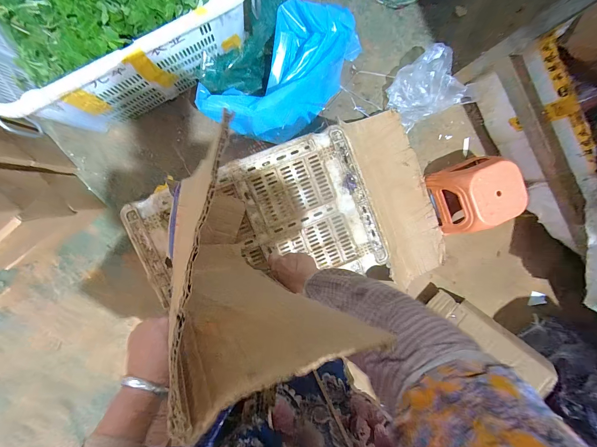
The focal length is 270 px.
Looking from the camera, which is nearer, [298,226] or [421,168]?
[298,226]

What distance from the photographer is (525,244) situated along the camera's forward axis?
1.25 metres

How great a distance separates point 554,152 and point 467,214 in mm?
327

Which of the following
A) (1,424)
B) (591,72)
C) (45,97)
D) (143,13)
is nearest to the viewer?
(45,97)

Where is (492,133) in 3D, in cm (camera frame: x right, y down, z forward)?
(77.6, -35.9, 106.2)

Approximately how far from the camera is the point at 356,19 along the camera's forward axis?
3.142 feet

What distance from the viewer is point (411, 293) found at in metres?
1.06

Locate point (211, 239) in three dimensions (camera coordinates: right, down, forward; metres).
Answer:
(-0.210, 0.038, 0.639)

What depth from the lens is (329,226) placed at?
682 millimetres

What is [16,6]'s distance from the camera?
27.12 inches

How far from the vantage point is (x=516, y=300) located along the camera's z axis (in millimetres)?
1153

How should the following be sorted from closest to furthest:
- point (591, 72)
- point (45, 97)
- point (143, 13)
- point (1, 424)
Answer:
point (45, 97) < point (143, 13) < point (591, 72) < point (1, 424)

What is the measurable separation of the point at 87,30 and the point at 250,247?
70.5 cm

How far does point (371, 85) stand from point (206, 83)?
620 mm

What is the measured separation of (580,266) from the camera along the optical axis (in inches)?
38.88

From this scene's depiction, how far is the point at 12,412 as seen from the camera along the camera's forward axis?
1054mm

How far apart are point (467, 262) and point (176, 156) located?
1.33m

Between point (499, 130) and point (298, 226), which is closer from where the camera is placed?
point (298, 226)

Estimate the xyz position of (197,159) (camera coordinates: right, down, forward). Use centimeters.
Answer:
(-37.9, -24.1, 99.6)

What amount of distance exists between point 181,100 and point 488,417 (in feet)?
3.54

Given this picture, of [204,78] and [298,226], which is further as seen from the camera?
[204,78]

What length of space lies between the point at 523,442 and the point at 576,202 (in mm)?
1112

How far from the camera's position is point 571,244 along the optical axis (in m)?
0.98
